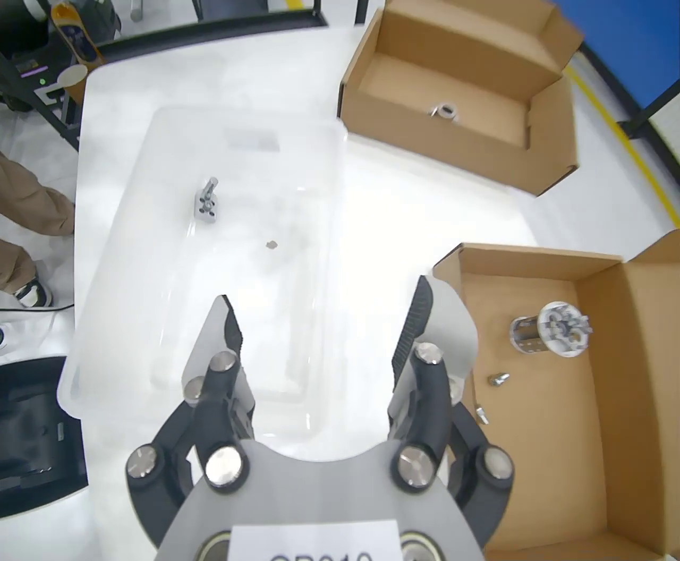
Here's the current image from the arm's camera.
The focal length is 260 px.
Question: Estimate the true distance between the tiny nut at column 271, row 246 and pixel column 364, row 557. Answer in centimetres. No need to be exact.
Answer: I'd say 30 centimetres.

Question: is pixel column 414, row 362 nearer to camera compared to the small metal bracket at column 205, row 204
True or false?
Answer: True

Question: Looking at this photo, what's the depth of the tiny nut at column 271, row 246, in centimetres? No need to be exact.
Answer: Around 31 centimetres.

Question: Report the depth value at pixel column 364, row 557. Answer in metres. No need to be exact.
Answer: Approximately 0.04 metres.

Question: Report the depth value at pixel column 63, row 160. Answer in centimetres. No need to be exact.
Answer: Close to 105 centimetres.

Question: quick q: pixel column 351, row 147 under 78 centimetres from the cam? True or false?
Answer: True

